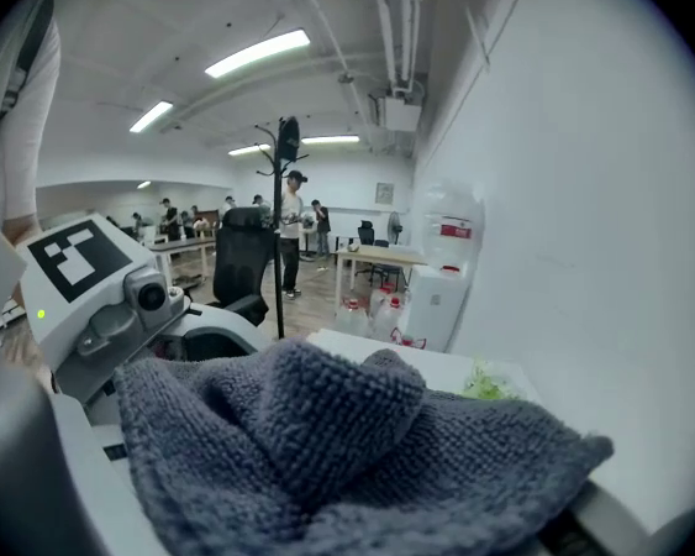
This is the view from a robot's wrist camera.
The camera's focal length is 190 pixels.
Q: Is the point at (335, 210) set back farther from the camera than the point at (372, 331)? (yes/no)
A: yes
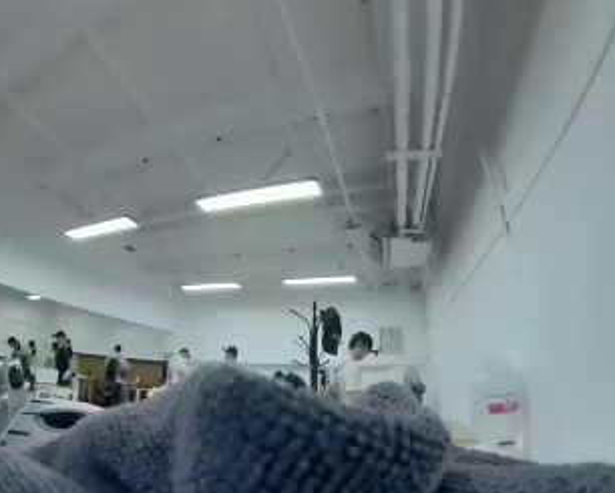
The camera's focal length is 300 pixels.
Q: Is the point at (555, 256) set back farther from the camera than the point at (71, 117)? (yes/no)
A: no
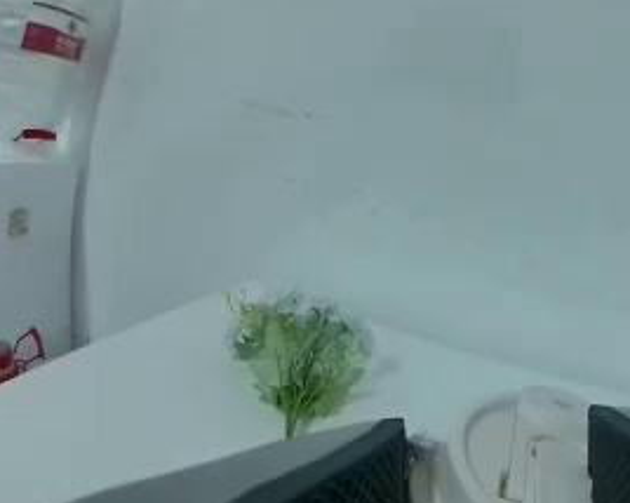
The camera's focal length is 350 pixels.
Q: Is the point at (255, 278) set back farther from the camera than the point at (224, 424)? (yes/no)
A: yes
